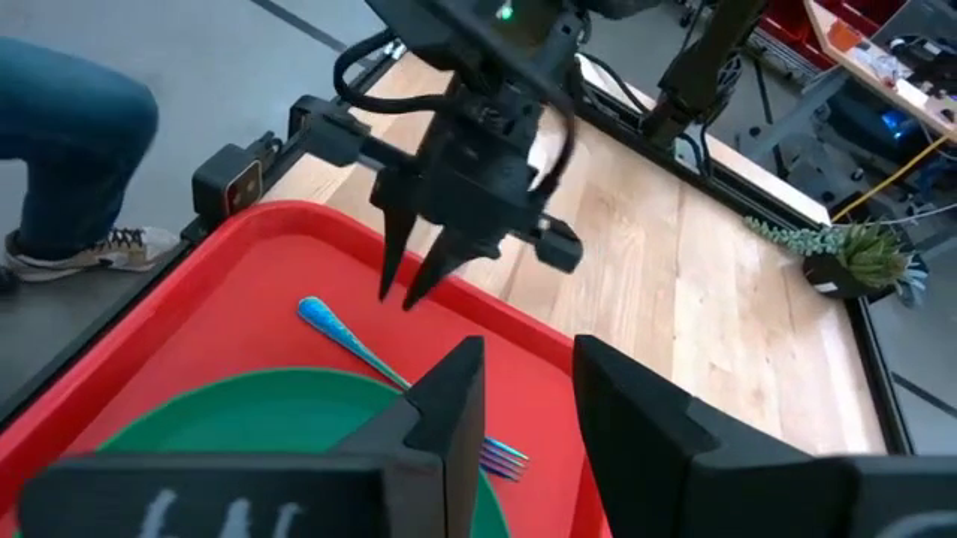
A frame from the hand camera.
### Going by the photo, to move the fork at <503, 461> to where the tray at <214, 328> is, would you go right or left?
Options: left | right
left

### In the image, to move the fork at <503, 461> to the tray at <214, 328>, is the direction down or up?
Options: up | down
up

